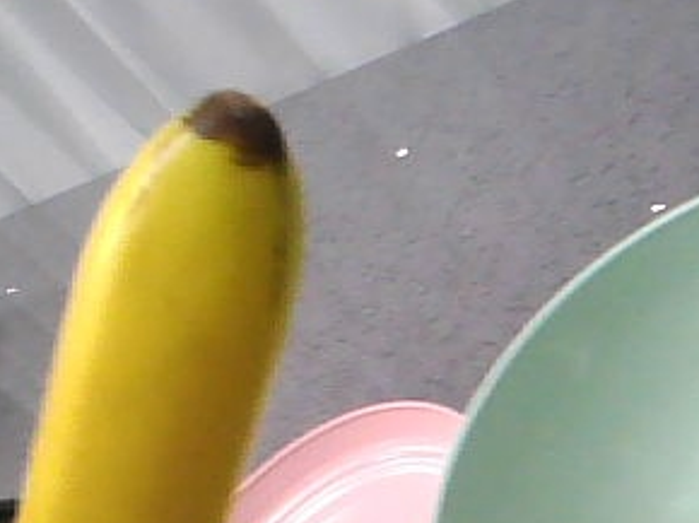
Straight-line distance, the surface at (654,119) to the surface at (468,261)? A rough figure will do.

116 mm.

What's the z-distance of the surface at (186,466) from the camera? A rough figure will do.

177 mm.

is the surface at (514,112) closer than 400 mm to the camera

No.

Which of the surface at (654,119) and the surface at (100,116) is the camera farther from?

The surface at (100,116).

Tell me how far into the scene the surface at (179,194) sits, measured from the camera. A rough figure will do.

167 mm.

how far the surface at (100,116) from the surface at (179,194)
A rough figure will do.

903 mm.

What depth does the camera see the surface at (468,261) at? A rough figure will do.

602 mm.

What's the depth of the surface at (637,461) in this frame? A rough figure will do.

370 mm.

